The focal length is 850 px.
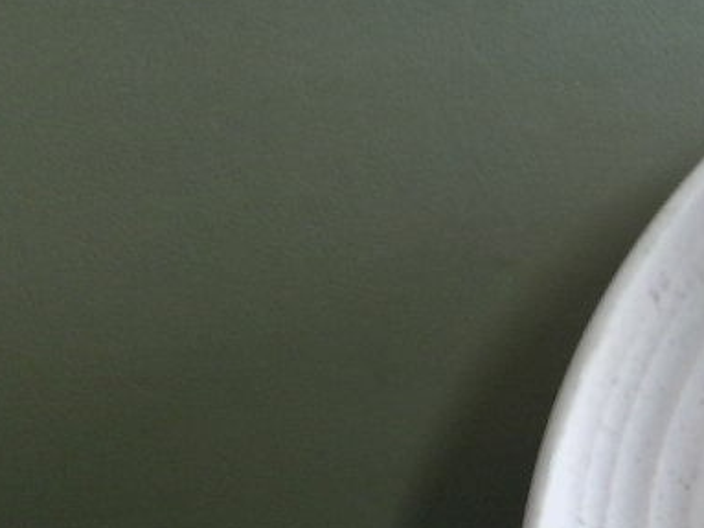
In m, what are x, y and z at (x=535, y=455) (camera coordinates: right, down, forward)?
(0.036, 0.038, 0.168)

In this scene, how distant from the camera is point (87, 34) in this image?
160 mm

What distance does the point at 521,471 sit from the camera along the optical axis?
0.168m

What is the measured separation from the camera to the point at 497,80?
161mm

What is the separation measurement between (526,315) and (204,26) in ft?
0.268

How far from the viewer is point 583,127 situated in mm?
162

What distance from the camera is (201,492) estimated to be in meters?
0.168

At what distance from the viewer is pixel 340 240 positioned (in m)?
0.164

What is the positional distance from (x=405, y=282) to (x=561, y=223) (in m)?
0.033

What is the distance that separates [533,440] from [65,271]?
9.4 centimetres

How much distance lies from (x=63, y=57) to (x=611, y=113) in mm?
103

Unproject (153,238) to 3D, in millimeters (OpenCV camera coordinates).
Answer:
(-36, -5, 164)

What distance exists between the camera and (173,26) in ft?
0.524

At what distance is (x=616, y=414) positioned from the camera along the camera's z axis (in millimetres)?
156

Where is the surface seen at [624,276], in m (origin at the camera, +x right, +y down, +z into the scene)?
(0.050, 0.002, 0.154)

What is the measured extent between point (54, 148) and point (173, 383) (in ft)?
0.159

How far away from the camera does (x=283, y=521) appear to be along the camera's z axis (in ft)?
0.554

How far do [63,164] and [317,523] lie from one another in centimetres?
8.2
